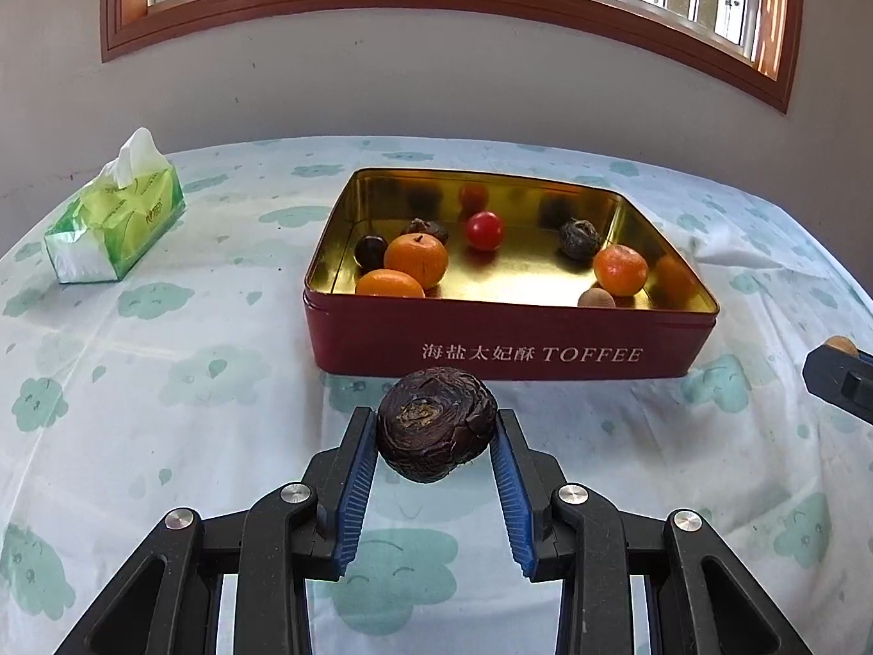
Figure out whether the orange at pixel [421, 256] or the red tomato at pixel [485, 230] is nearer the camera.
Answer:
Pretty sure it's the orange.
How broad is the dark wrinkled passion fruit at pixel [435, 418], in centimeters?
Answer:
Looks like 3.7 cm.
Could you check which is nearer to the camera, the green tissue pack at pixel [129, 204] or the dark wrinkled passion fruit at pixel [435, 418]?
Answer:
The nearer one is the dark wrinkled passion fruit.
